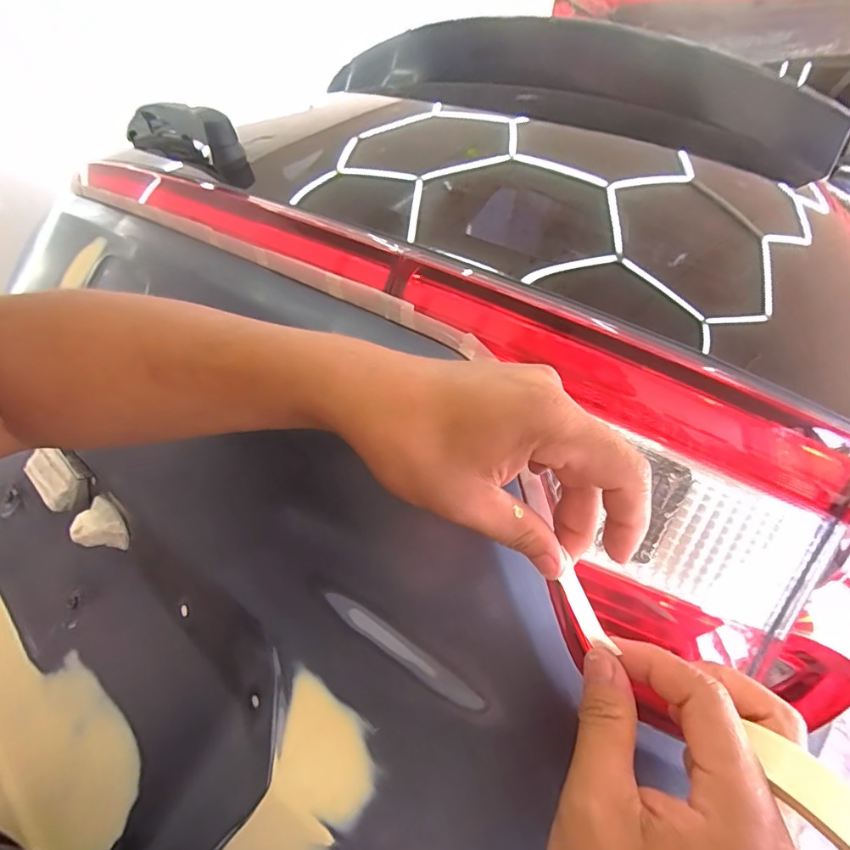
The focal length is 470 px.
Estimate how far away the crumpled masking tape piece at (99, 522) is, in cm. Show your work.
Edges: (68, 530), (129, 530)
Physical size: about 5.5 cm
Apparent size = 129 - 68 = 61 px
Depth = focal length * physical size / apparent size = 470 * 5.5 / 61 = 42.4 cm
